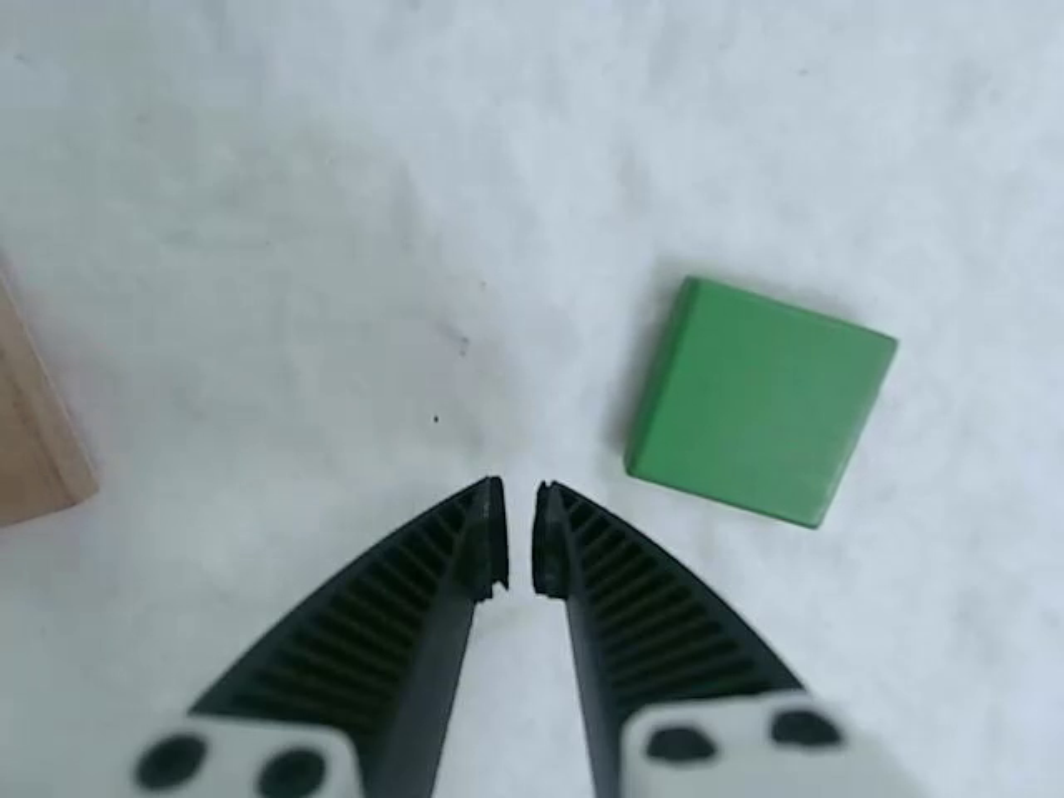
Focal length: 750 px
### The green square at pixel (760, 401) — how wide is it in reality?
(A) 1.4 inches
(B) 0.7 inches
(A) 1.4 inches

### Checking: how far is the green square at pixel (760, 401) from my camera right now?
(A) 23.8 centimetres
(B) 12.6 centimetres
(B) 12.6 centimetres

